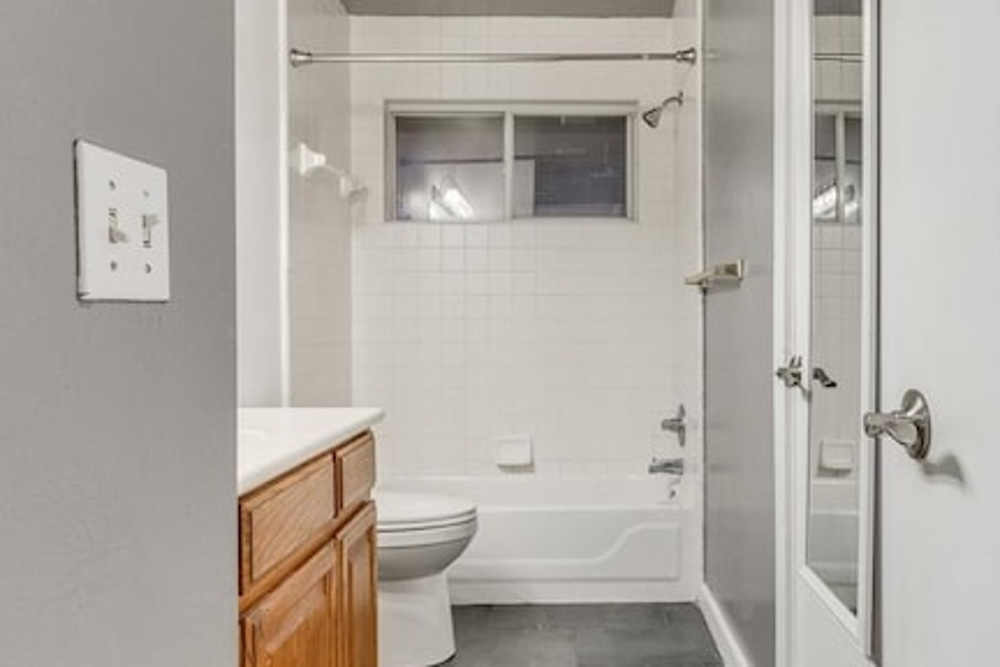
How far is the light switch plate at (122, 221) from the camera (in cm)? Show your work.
Opposite edges: (115, 151), (119, 302)
Physical size: about 11.5 cm
Size in pixels = sqrt((119 - 115)^2 + (302 - 151)^2) = 151 px
Focal length: about 890 px
Depth = focal length * physical size / size in pixels = 890 * 11.5 / 151 = 67.8 cm
